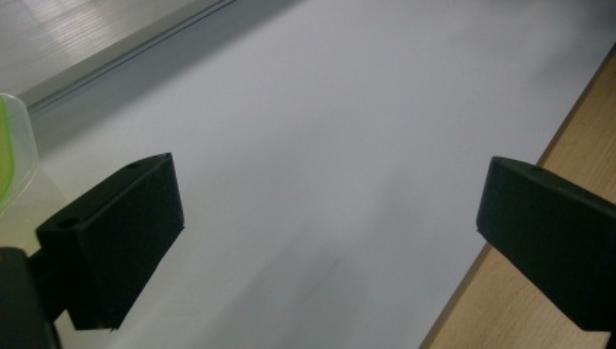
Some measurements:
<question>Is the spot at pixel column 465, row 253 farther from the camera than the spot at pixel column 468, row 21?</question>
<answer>No.</answer>
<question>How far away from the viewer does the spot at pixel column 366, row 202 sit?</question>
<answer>15.5 centimeters.</answer>
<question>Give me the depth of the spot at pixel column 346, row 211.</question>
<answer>15.3 centimeters.</answer>
